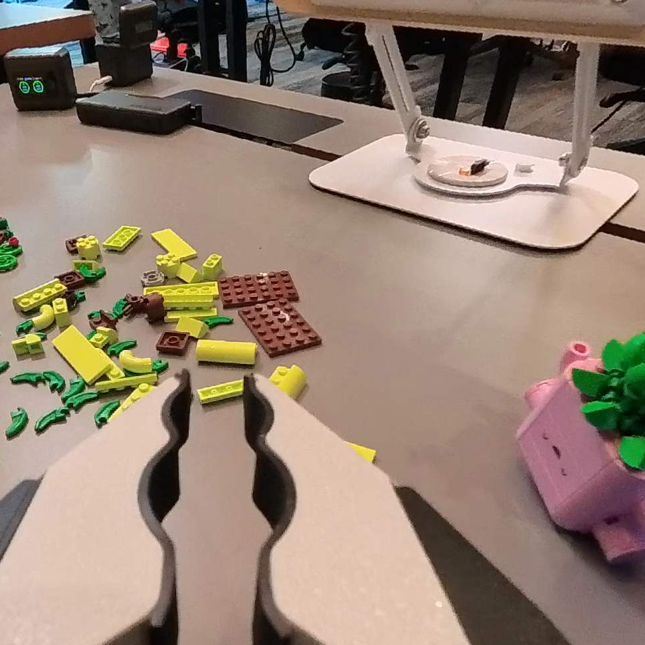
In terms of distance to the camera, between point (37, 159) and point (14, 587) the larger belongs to point (37, 159).
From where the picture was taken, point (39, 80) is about 27 inches away.
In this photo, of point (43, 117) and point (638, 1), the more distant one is point (43, 117).
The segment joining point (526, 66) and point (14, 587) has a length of 179 inches.
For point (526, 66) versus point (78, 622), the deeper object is point (526, 66).
